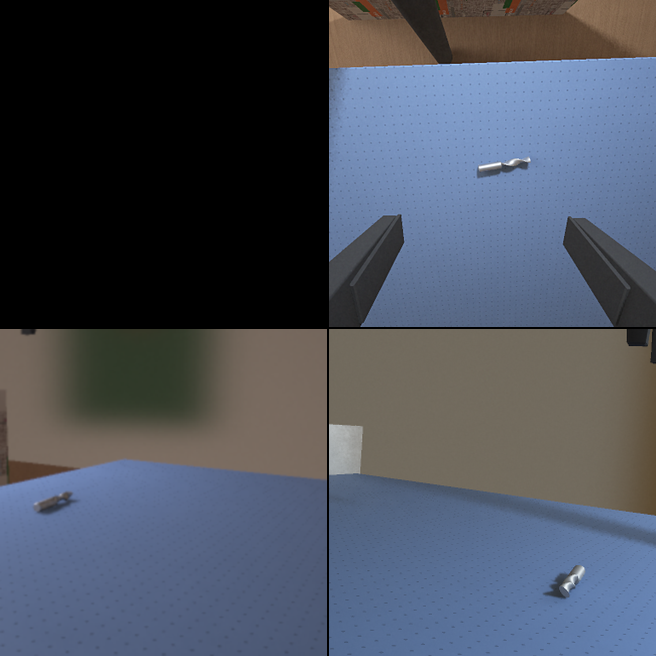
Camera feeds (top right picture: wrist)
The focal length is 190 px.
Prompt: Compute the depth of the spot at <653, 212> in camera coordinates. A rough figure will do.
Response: 40 centimeters

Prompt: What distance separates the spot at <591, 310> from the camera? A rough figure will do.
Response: 47 centimeters

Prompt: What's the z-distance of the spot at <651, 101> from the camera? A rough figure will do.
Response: 33 centimeters

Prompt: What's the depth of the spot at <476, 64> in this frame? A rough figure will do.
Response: 28 centimeters

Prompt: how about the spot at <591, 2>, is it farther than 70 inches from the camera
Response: no

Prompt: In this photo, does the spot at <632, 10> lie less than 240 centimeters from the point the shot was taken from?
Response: yes

